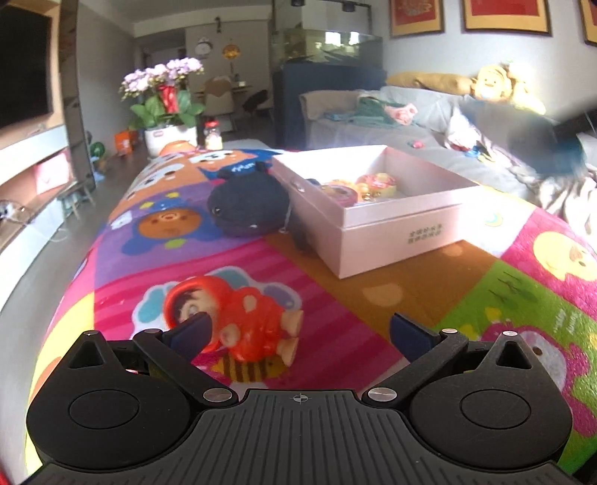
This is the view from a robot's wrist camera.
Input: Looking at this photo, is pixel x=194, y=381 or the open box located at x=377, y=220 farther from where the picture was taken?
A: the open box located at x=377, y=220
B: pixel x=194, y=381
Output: A
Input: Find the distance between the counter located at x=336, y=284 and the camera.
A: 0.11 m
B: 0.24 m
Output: B
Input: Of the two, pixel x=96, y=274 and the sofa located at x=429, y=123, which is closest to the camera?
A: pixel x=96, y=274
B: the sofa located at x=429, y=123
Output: A
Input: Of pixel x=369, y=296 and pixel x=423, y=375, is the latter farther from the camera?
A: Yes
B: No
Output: B
